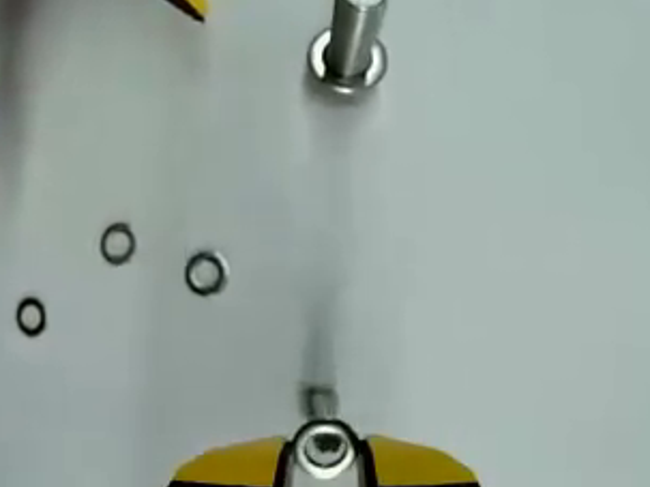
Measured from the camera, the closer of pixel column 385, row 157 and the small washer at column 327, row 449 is the small washer at column 327, row 449.
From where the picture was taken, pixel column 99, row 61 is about 8 inches away.
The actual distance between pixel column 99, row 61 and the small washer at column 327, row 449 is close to 8 inches.
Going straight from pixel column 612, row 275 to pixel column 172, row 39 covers 10 inches.
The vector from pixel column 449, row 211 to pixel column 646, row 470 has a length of 8 inches.
